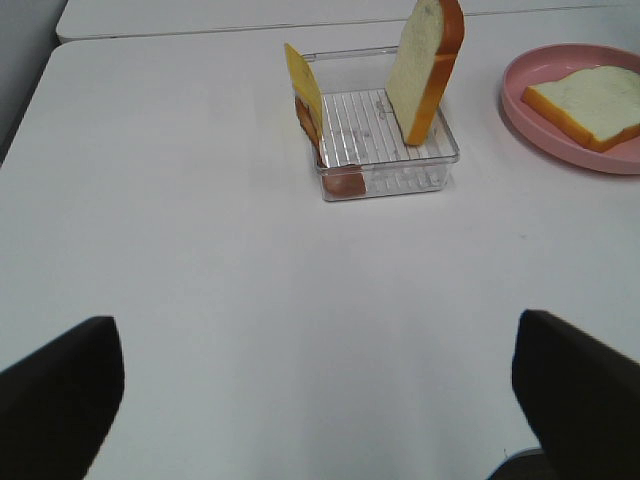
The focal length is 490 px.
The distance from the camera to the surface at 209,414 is 351 millimetres.
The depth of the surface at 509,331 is 390 millimetres.
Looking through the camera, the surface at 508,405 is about 353 millimetres away.
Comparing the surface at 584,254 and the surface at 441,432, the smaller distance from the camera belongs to the surface at 441,432.
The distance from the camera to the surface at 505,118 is 562 millimetres.
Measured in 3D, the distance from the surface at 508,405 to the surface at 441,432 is 54 millimetres.
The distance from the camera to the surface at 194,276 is 426 millimetres.
